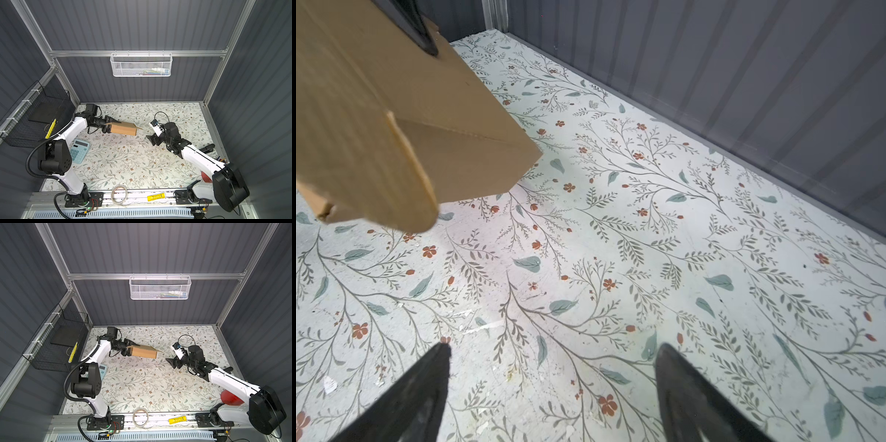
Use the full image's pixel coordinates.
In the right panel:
Q: need to line the fingers up with the box located at (326, 96), which way, left or right? Answer in a sentence.
A: For alignment with the box located at (326, 96), the direction of travel is left.
Q: The box located at (326, 96) — how far ahead of the fingertips along the approach axis? Answer in a sentence.
A: The approach depth from the fingertips to the box located at (326, 96) is about 1.3 cm.
Q: which way in the cam pic up or down so the jaws face the box located at (326, 96)
Answer in a sentence.
A: For pointing at the box located at (326, 96), the required shift in the wrist image is up.
